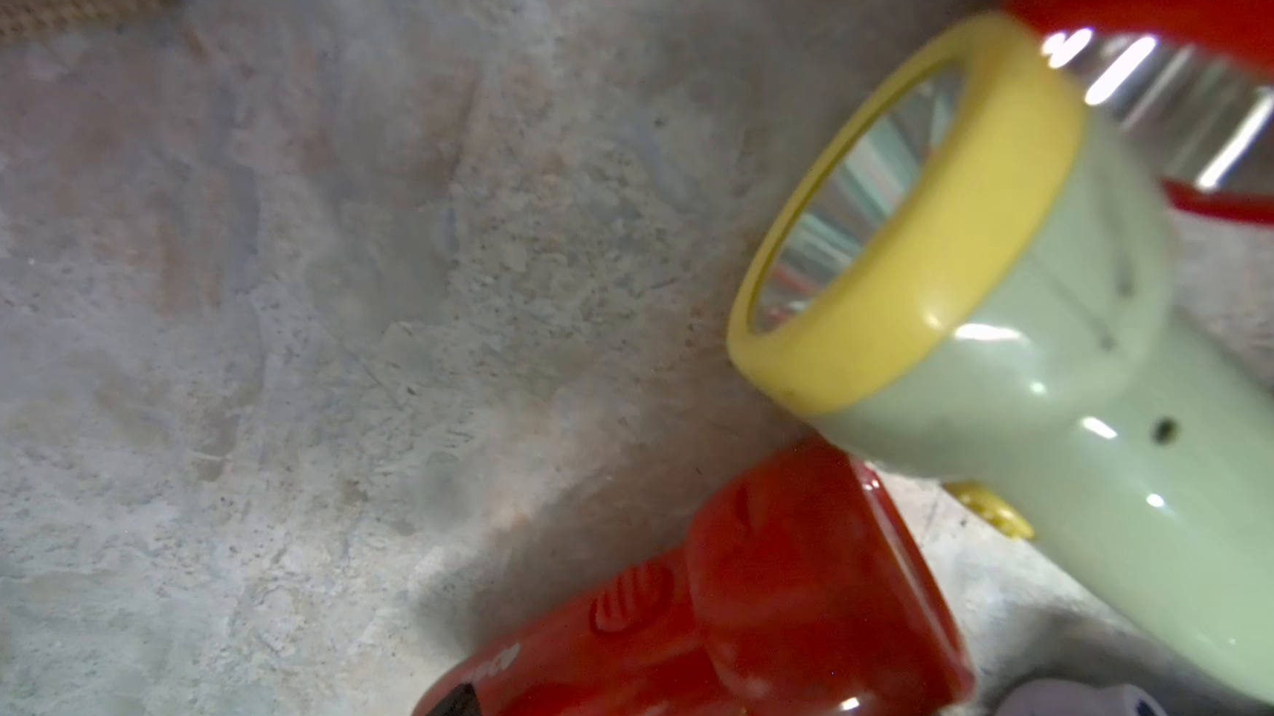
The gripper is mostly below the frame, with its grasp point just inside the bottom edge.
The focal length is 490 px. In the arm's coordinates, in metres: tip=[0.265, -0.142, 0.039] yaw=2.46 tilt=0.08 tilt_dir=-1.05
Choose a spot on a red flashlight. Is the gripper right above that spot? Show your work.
Red flashlight: at (712, 643)
Spot straight below the gripper: (678, 700)
Gap right in the picture ≈ 0.006 m
Gap up in the picture ≈ 0.016 m
Picture right, in the arm's axes = (cos(yaw), sin(yaw)) = (cos(2.46), sin(2.46)) = (-0.777, 0.630)
Picture up, in the arm's axes = (-sin(yaw), cos(yaw)) = (-0.630, -0.777)
Move = gap right × picture right + gap up × picture up = 0.006 × (-0.777, 0.630) + 0.016 × (-0.630, -0.777) = (-0.015, -0.009) m
Target = tip + move = (0.265, -0.142) + (-0.015, -0.009) = (0.250, -0.151) m
Distance to move = √((-0.015)² + (-0.009)²) = 0.017 m
Lined up (within 0.02 m)? 0.017 < 0.02, so yes
